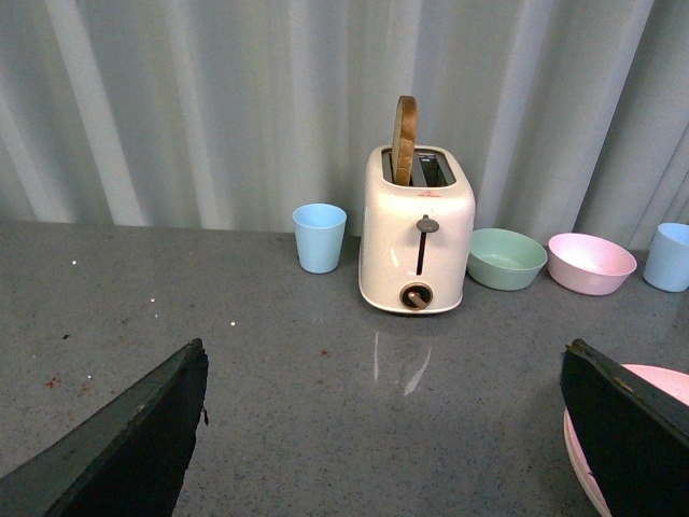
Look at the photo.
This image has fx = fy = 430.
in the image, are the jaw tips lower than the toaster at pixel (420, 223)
yes
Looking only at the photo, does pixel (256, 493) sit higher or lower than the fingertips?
lower
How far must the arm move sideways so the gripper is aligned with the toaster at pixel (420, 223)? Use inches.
right: 2.9 in
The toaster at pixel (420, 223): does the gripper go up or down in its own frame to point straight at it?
down
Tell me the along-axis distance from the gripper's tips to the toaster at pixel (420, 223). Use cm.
34.8 cm
